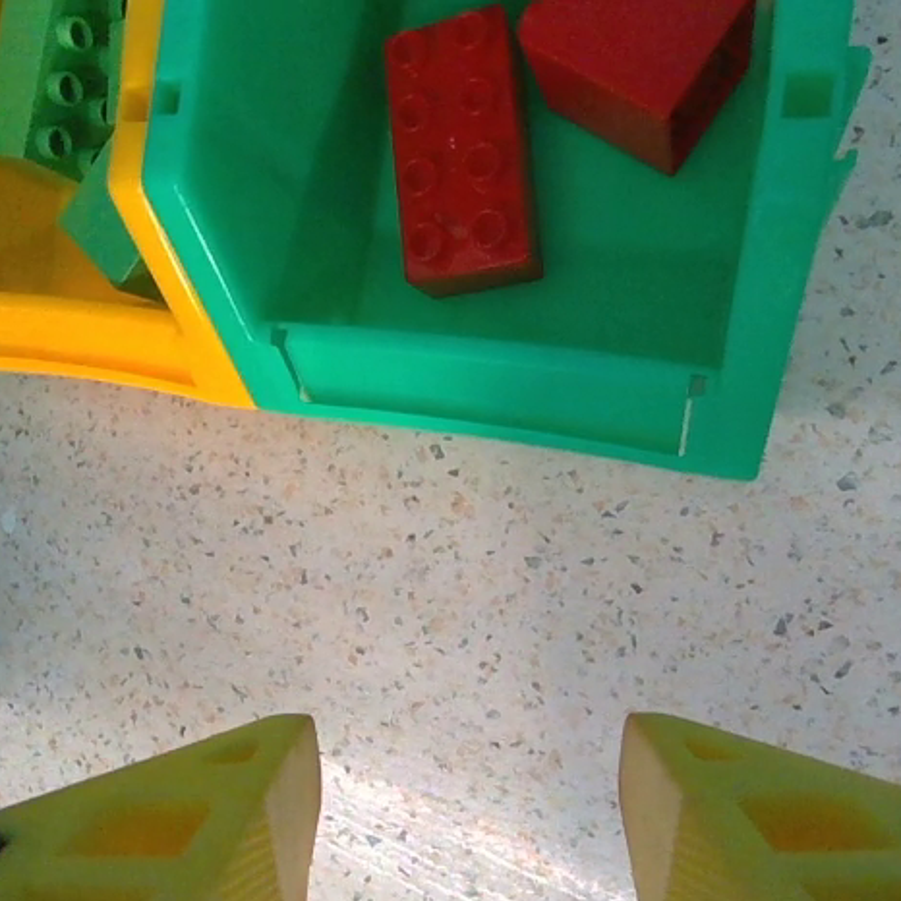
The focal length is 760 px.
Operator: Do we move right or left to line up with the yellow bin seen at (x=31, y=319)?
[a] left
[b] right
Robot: a
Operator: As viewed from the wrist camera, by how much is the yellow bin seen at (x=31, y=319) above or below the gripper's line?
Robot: up: 0.7 inches
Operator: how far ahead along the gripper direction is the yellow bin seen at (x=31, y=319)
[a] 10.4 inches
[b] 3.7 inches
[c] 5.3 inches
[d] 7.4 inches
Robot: c
